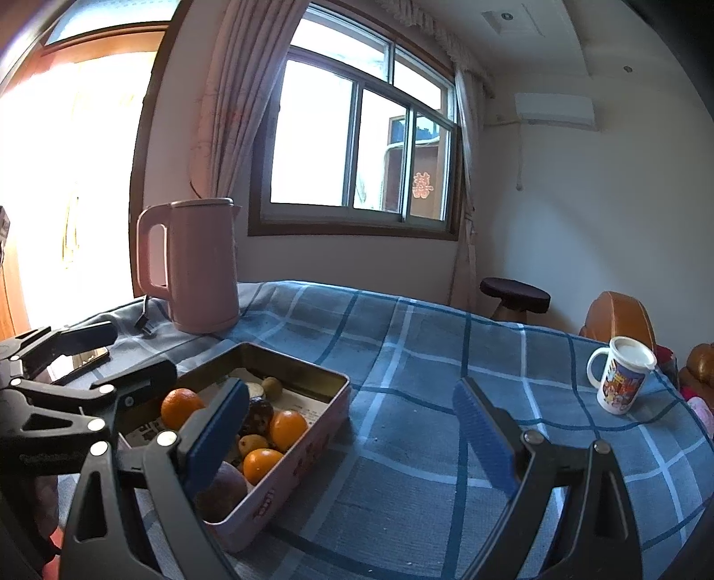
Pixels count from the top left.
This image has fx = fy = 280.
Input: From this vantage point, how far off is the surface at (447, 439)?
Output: about 0.246 meters
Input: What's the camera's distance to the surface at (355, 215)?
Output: about 1.602 meters
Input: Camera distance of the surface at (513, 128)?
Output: about 1.849 meters
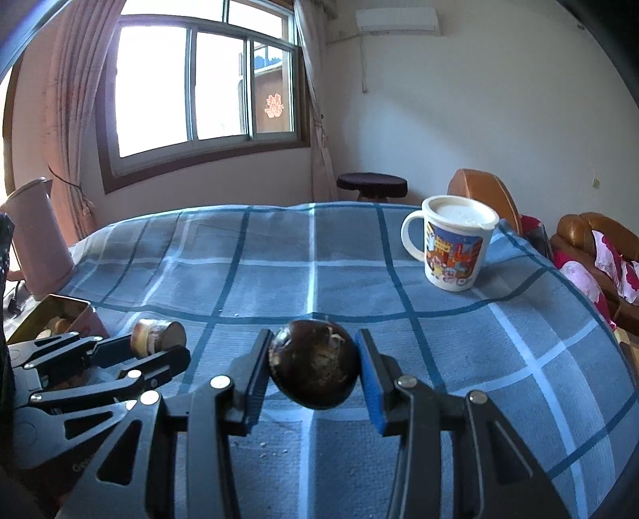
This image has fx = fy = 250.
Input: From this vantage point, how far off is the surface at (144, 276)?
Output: about 0.307 meters
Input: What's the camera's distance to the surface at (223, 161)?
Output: about 1.414 meters
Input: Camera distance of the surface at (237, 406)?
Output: about 0.069 meters
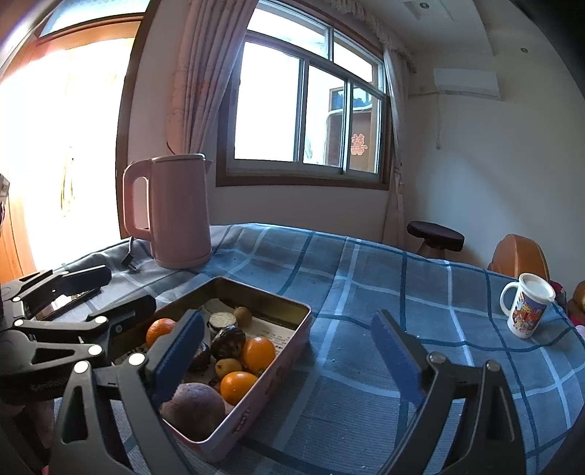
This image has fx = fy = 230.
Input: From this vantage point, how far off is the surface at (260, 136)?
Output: about 1.311 meters
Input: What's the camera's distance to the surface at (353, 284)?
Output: about 0.377 meters
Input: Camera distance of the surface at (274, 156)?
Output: about 1.434 meters
